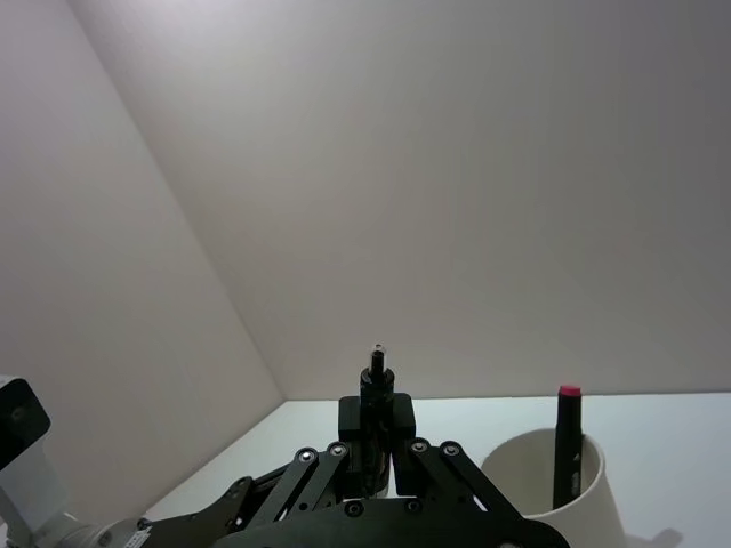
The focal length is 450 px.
How far off is the spot at pixel <442, 400> from whoever took this picture? No need to be exact. Don't use digits. seventy-one centimetres
Order the spot at pixel <637, 337> and the spot at pixel <144, 393> by distance to the camera: which is closest? the spot at pixel <637, 337>
Is the spot at pixel <243, 247> or is the spot at pixel <203, 78> the farther one from the camera? the spot at pixel <243, 247>
Let me check the distance from the spot at pixel <144, 393> to the spot at pixel <442, 400>. No need to be exact. Don't use digits. fifty-four centimetres
Say the depth of the spot at pixel <562, 234>. No need to be exact. Don't use digits. forty-eight centimetres
